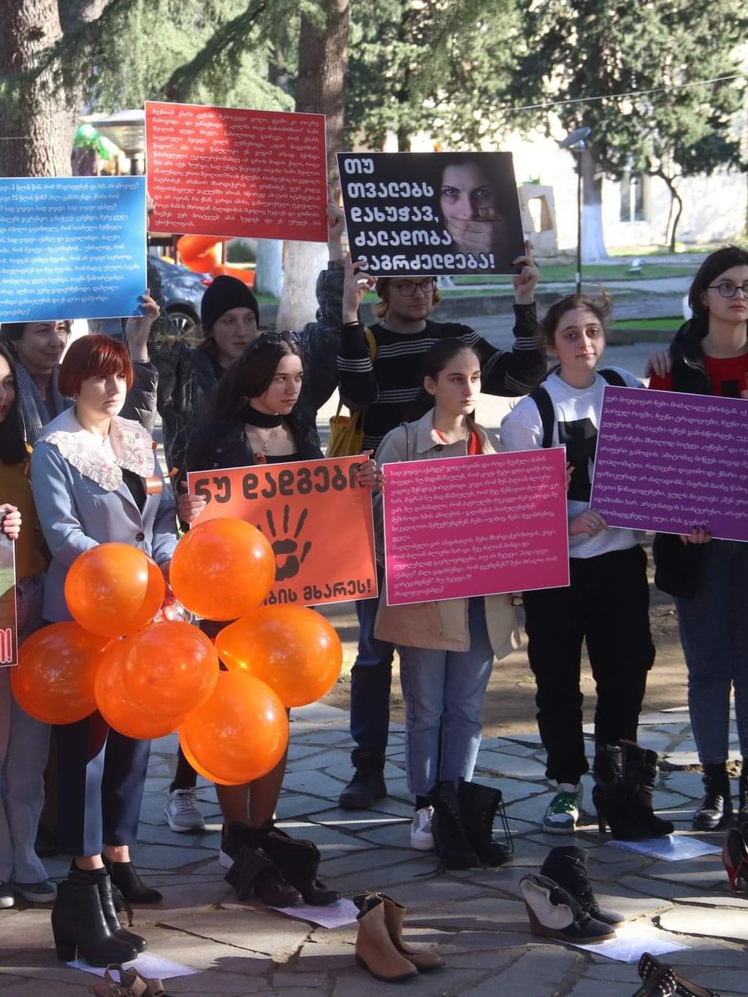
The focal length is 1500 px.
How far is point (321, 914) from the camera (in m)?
4.801
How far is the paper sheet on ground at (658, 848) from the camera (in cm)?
523.4
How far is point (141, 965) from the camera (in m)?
4.410
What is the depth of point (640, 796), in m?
5.348
